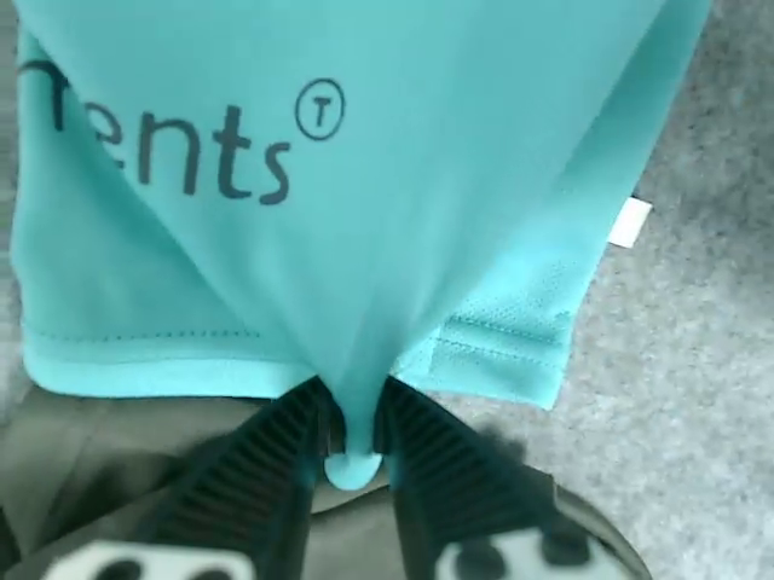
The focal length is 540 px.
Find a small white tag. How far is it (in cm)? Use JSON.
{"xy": [631, 224], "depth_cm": 16.2}
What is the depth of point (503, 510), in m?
0.09
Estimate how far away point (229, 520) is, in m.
0.08
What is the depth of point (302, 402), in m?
0.12
